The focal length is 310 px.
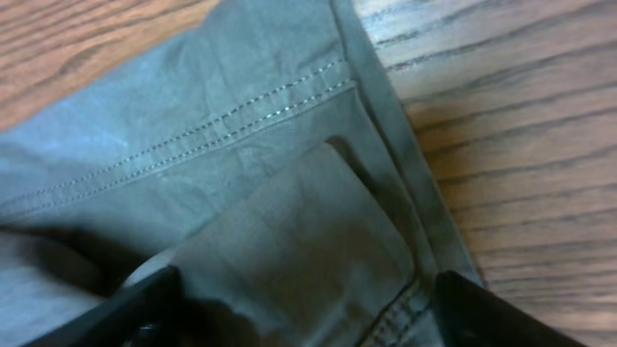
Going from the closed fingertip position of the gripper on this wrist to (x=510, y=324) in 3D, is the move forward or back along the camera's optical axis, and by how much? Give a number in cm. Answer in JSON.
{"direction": "back", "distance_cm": 3.4}

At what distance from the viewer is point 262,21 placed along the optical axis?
0.106 m

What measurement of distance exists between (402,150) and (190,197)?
0.276 feet

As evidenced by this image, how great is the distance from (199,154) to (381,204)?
0.233 feet

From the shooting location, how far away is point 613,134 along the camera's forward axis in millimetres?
90

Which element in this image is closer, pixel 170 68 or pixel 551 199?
pixel 551 199

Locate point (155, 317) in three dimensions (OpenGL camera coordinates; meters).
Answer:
(-0.039, -0.038, -0.080)

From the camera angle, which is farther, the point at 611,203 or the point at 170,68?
the point at 170,68

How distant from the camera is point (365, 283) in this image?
0.105 metres

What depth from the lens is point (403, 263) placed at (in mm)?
108

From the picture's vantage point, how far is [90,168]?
13.5cm

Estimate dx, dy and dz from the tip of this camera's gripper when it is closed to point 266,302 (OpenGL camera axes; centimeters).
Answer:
(-1.2, -0.5, -0.2)

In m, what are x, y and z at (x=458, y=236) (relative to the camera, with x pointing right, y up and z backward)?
(0.052, -0.022, -0.106)

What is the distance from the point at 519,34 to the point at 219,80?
9.7 cm

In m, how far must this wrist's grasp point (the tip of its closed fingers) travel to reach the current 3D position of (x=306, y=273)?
0.006

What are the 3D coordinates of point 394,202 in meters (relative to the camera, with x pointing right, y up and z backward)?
(0.031, -0.011, -0.108)

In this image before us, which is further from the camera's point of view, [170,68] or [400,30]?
[170,68]

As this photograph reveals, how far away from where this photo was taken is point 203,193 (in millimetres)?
125

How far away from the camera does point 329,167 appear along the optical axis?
0.106m

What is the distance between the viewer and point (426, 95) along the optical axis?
0.100m

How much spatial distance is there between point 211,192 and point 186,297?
1.69 inches

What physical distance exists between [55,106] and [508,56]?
0.174 metres

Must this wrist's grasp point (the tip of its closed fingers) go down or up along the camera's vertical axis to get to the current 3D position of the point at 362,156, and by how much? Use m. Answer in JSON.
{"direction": "up", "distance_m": 0.040}

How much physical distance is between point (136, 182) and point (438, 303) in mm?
122

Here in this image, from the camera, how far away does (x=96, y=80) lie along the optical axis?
0.128 metres
